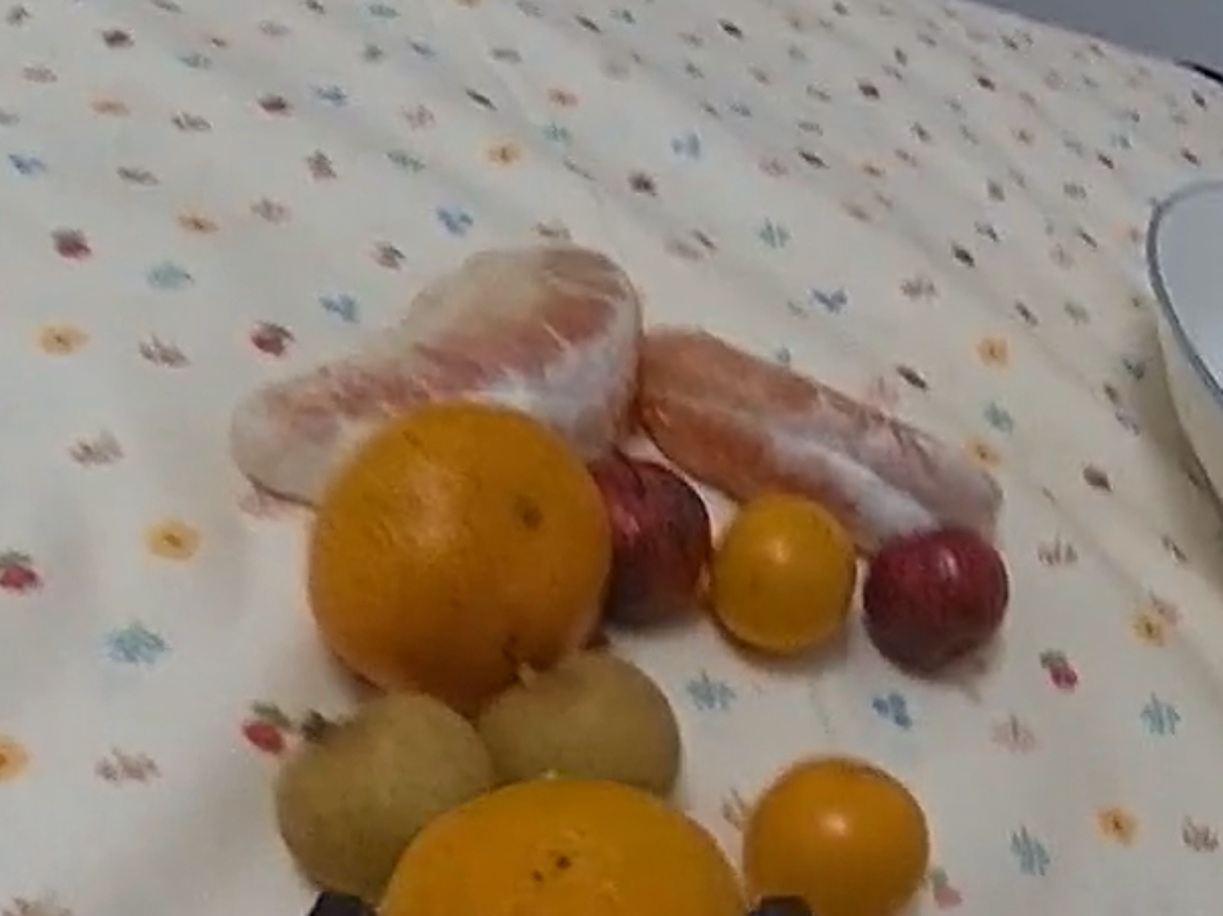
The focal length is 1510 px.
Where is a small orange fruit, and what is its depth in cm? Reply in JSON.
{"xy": [829, 835], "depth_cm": 19.8}
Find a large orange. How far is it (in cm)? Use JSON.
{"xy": [458, 561], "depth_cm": 19.7}
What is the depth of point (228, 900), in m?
0.184
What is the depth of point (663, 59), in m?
0.408
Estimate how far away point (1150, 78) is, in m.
0.543
